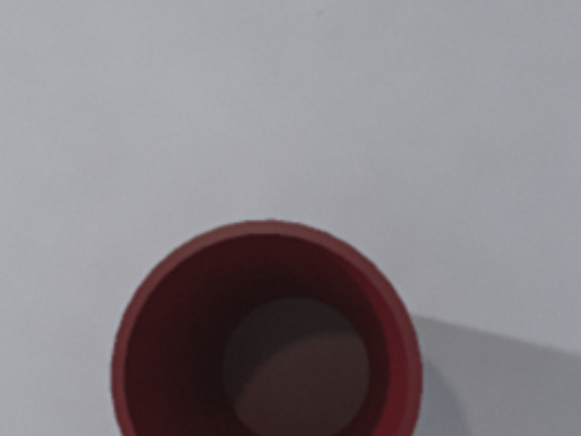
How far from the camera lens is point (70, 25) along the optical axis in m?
0.34

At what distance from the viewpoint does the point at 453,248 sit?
316 millimetres

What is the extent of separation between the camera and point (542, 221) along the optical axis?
1.033ft

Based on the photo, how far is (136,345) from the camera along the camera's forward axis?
0.25m

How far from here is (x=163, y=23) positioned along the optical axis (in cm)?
33.3

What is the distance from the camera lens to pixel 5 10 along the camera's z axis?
338 millimetres
